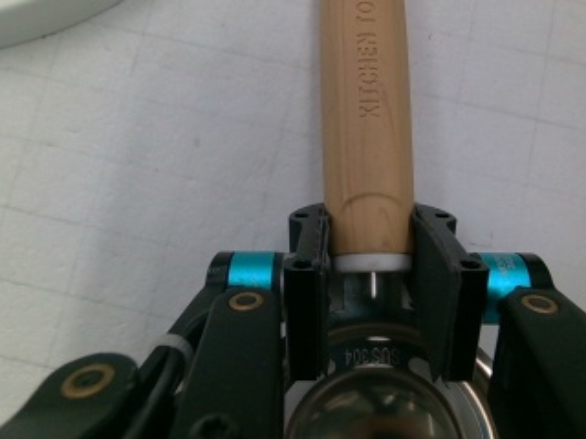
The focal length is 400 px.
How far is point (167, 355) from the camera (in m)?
0.063
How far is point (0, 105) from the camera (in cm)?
11.4
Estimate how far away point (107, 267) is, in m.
0.108
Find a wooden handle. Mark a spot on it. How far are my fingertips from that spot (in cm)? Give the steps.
Where the fingertips would meet: at (363, 245), depth ≈ 11.4 cm
Wooden handle: at (365, 86), depth ≈ 8.7 cm
Forward = object depth - fingertip depth = 8.7 - 11.4 = -2.7 cm
Right of the fingertips ≈ -0.2 cm
Down from the fingertips ≈ -3.6 cm
Total distance = √(forward² + right² + down²) = √((-2.7)² + (-0.2)² + (-3.6)²) = 4.5 cm
